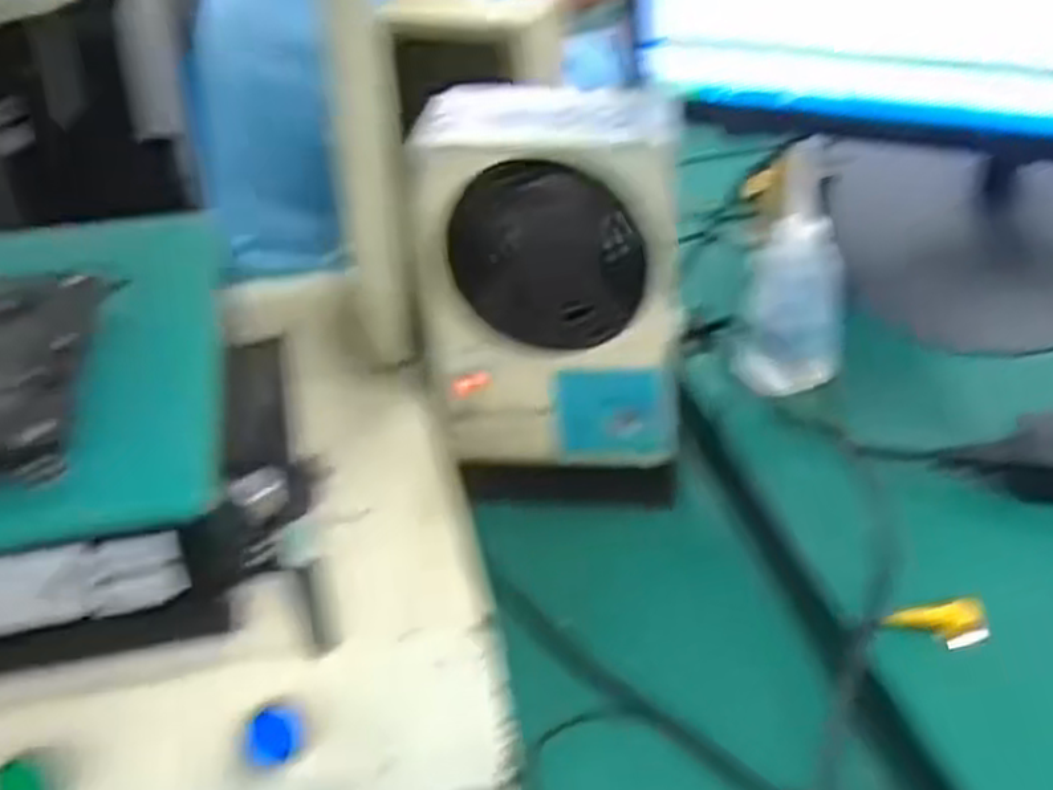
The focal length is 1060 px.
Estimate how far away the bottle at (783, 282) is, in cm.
67.7
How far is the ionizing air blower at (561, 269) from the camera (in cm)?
64.9
